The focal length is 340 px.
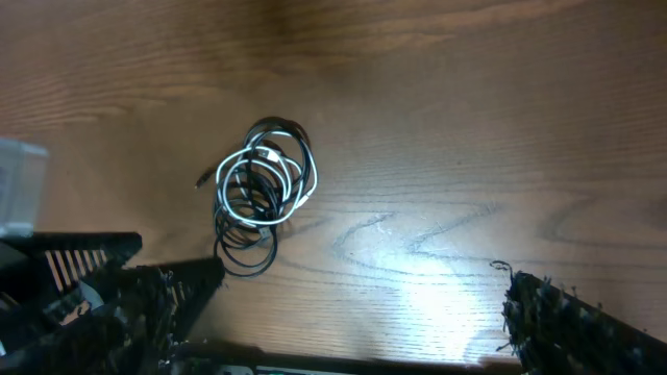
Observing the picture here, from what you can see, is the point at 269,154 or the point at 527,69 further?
the point at 269,154

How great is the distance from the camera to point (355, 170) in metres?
0.402

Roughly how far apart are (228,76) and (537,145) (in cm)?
36.3

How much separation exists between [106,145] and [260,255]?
0.971ft

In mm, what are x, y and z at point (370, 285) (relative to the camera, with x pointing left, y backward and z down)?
(-51, -427, 127)

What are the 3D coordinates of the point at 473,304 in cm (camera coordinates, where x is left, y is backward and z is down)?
(-16.7, -39.1, 13.8)

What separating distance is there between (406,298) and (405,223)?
97 millimetres

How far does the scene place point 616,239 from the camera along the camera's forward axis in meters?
0.334

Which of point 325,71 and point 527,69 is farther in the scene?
point 325,71

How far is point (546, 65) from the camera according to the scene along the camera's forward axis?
0.323 m

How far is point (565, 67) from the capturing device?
1.044ft

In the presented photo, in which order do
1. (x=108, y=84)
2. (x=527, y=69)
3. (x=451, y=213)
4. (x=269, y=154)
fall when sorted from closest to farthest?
1. (x=527, y=69)
2. (x=451, y=213)
3. (x=269, y=154)
4. (x=108, y=84)

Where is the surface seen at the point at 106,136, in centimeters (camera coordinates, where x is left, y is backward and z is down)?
(34.1, -51.1, -7.4)

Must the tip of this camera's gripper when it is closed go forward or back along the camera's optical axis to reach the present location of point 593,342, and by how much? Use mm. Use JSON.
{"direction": "back", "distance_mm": 26}

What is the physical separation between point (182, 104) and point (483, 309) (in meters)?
0.460

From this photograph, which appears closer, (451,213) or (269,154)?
(451,213)

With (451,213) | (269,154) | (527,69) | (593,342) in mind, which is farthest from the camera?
(269,154)

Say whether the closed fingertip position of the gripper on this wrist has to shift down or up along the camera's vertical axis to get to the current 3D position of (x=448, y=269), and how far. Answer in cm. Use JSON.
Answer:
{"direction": "down", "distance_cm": 6.2}

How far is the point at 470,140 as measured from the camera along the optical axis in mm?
357

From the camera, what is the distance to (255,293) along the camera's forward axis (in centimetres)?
48.5

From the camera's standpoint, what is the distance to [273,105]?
41.7cm

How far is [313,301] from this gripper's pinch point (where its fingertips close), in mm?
384

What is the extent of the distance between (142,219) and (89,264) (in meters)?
0.314

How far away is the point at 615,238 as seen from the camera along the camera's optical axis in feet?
1.096

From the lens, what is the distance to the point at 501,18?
326mm

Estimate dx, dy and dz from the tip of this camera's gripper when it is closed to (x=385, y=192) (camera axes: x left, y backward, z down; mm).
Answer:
(-64, -302, -27)

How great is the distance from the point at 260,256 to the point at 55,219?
40.2 centimetres
